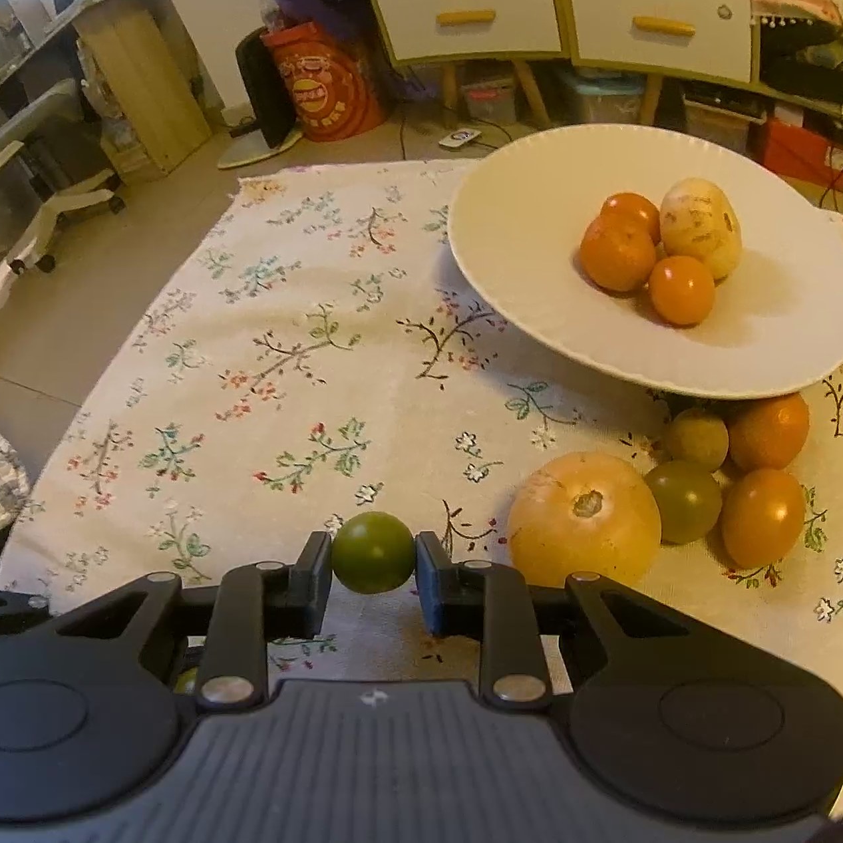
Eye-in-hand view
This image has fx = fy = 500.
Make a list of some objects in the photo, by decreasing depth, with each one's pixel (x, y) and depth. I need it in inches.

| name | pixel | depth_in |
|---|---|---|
| clear plastic container | [492, 99] | 36.0 |
| clear plastic container | [614, 99] | 30.6 |
| clear plastic container | [728, 129] | 27.0 |
| orange tomato | [634, 205] | 8.1 |
| orange tomato | [617, 251] | 7.7 |
| orange tomato | [682, 289] | 6.9 |
| orange tomato | [771, 432] | 5.4 |
| large yellow tomato | [595, 511] | 5.3 |
| orange tomato | [762, 518] | 5.0 |

